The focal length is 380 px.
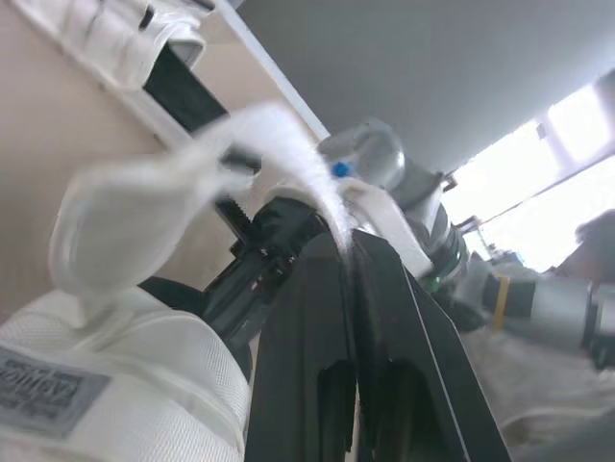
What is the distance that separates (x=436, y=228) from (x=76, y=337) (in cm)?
24.9

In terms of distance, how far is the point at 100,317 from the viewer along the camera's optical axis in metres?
0.137

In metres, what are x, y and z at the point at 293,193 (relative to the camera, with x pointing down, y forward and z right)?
(-0.021, 0.212, -0.009)

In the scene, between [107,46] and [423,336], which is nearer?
[423,336]

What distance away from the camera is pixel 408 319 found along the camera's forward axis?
0.206 ft

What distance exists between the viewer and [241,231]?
20.7 centimetres

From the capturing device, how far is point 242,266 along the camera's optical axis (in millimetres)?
199

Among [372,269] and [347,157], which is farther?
[347,157]

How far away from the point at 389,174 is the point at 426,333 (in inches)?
8.23

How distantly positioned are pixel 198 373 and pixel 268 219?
0.310ft

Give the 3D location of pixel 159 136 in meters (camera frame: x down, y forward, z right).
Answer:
(-0.074, 0.294, -0.116)

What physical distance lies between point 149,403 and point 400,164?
214mm

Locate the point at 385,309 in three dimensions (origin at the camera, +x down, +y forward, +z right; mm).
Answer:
(13, 64, 13)

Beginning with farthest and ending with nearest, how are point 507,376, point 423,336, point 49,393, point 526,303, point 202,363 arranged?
point 507,376 > point 526,303 > point 202,363 > point 49,393 > point 423,336

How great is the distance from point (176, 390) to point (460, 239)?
27.6cm

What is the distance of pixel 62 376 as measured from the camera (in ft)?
0.370

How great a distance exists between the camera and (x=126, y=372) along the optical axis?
119 millimetres

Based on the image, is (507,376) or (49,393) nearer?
(49,393)

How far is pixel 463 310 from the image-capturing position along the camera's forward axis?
35.6 centimetres

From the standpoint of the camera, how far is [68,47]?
25.9cm

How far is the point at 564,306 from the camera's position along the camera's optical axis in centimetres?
32.6

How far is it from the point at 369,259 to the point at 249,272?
129 millimetres

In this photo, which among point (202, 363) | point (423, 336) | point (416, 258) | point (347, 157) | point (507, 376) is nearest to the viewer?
point (423, 336)
